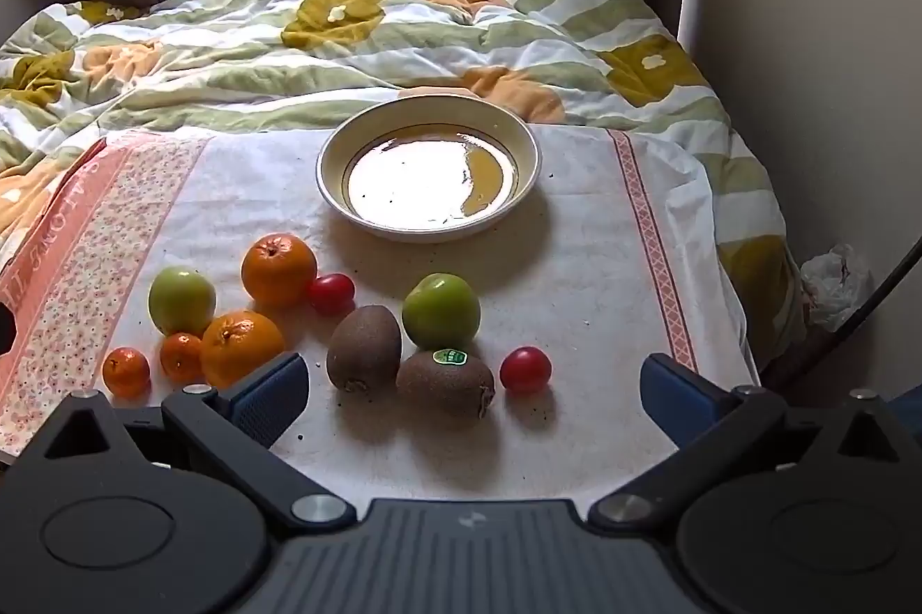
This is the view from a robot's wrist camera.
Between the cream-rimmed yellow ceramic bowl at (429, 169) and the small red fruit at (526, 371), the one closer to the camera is the small red fruit.
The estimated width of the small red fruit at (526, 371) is 3.3 cm.
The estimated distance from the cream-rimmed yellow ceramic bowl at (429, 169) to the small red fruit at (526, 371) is 23.0 cm.
